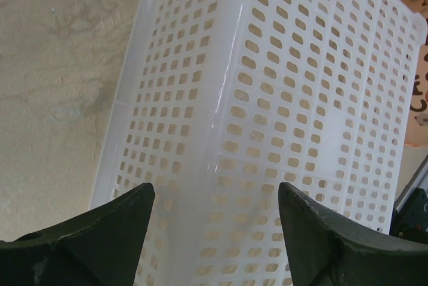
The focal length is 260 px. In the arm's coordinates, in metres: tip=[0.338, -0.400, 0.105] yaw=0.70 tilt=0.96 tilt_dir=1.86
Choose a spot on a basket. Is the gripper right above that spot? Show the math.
Basket: pixel (283, 100)
Where the gripper would land: (217, 186)
Gap right in the picture ≈ 0.035 m
Gap up in the picture ≈ 0.050 m
Picture right, in the arm's axes = (cos(yaw), sin(yaw)) = (cos(0.70), sin(0.70)) = (0.765, 0.644)
Picture up, in the arm's axes = (-sin(yaw), cos(yaw)) = (-0.644, 0.765)
Move = gap right × picture right + gap up × picture up = 0.035 × (0.765, 0.644) + 0.050 × (-0.644, 0.765) = (-0.005, 0.061) m
Target = tip + move = (0.338, -0.400) + (-0.005, 0.061) = (0.333, -0.339) m
Distance to move = √((-0.005)² + 0.061²) = 0.061 m
Lined up (within 0.02 m)? 0.061 ≥ 0.02, so no
